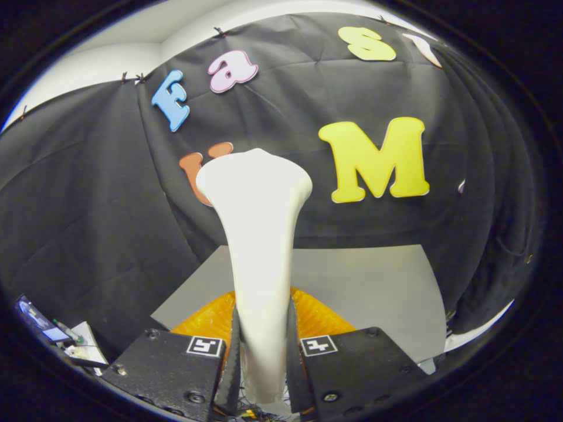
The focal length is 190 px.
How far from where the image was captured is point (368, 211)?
0.65 metres

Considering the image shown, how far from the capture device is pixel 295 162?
0.66 meters

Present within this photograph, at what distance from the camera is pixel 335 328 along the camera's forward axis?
79 millimetres

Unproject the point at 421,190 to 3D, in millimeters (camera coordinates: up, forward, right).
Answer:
(87, 546, 519)

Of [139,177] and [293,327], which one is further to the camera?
[139,177]

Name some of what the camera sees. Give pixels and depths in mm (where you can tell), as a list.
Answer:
- black wall [80, 205]
- orange cloth [206, 319]: 83 mm
- steamer [261, 258]
- small screen [40, 319]
- grey worktop [373, 287]: 299 mm

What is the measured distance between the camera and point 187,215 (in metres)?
0.86

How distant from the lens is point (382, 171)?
0.57 metres

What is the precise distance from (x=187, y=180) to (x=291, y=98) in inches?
24.53

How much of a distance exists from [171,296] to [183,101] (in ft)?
2.87

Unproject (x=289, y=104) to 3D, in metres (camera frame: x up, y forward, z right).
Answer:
(0.430, 0.565, 0.036)

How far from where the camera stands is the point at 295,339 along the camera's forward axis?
69mm

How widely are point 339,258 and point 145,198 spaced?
0.89m

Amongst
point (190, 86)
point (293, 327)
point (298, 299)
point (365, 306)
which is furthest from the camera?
point (190, 86)

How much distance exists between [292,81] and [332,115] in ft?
0.69

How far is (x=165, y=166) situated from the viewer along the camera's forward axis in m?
0.77

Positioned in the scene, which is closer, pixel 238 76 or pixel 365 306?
pixel 365 306

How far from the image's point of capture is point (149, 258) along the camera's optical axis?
758 millimetres
